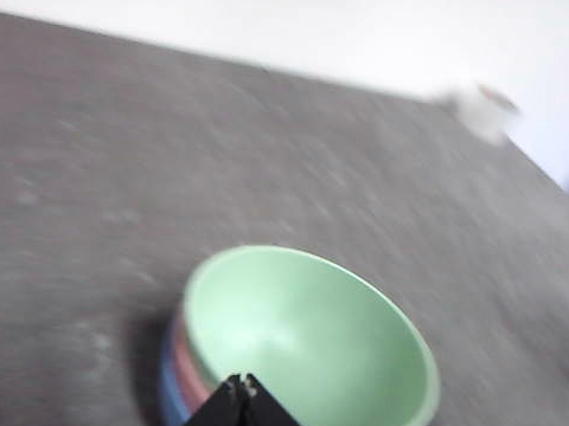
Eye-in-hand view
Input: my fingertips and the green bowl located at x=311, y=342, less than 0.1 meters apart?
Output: No
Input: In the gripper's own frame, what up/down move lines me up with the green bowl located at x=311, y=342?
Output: 0.107 meters down
